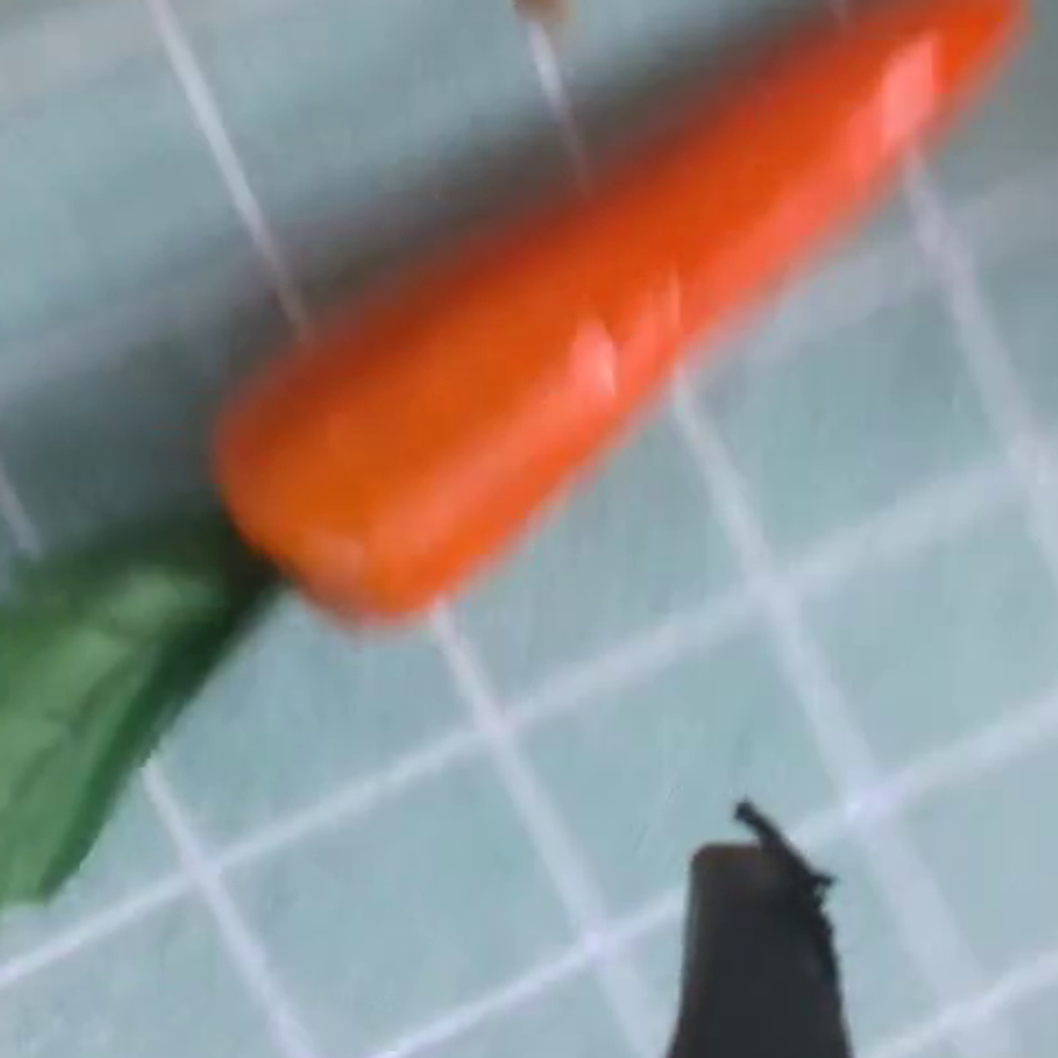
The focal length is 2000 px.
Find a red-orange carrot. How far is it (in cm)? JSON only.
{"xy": [415, 429], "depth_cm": 25.4}
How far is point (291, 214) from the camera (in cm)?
28.4
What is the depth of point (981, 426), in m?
0.307
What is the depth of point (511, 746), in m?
0.296
